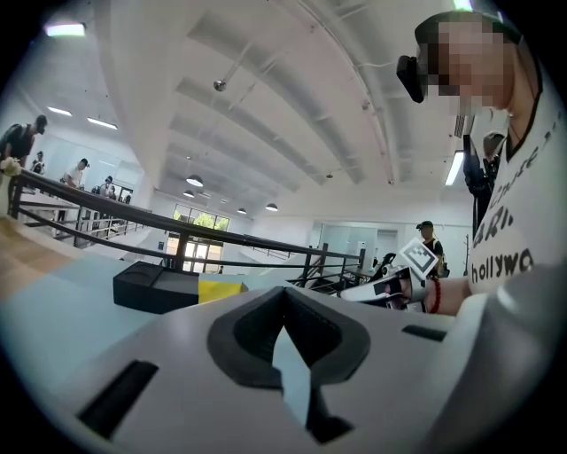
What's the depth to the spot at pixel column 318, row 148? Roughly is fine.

3.4 meters

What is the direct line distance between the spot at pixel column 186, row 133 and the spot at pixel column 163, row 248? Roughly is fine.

5.9 meters

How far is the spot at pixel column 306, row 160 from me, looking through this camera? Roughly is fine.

4.1 meters

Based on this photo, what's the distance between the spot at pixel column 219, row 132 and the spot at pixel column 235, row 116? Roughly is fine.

0.9 meters

